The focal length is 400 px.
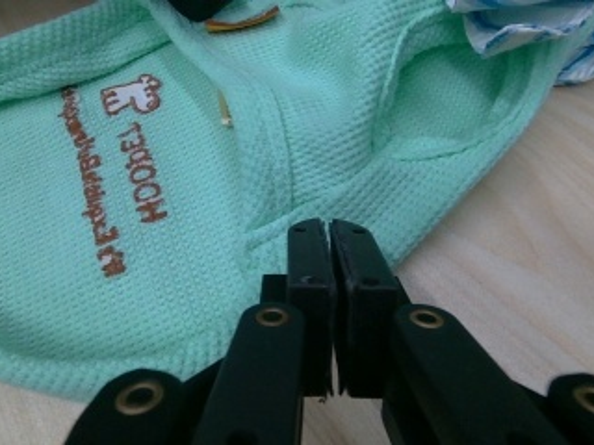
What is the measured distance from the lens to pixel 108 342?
9.9 centimetres

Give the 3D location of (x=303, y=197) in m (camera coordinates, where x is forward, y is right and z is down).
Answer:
(0.119, 0.002, -0.007)

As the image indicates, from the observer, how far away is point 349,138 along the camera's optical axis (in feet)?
0.404

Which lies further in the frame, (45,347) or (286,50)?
(286,50)

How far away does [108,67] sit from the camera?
0.544 ft

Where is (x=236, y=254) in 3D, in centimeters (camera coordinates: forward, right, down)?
(11.2, -1.7, 0.9)

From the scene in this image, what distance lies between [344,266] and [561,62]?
0.336 ft

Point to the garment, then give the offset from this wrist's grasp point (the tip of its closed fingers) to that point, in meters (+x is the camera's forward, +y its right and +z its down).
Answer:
[77, 186], offset (0.023, -0.081, -0.019)

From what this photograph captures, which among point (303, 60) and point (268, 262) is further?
point (303, 60)

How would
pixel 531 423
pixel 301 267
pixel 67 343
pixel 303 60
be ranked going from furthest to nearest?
pixel 303 60 > pixel 67 343 > pixel 301 267 > pixel 531 423

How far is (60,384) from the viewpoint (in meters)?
0.092

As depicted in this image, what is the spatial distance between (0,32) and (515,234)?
0.237 m

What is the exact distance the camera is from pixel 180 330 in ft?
0.327

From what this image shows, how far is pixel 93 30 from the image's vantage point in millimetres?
163

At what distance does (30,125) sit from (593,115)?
0.696 feet

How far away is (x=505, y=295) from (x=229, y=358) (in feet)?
0.308

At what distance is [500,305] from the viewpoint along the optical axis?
0.391 feet

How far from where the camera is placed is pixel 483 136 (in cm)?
12.3
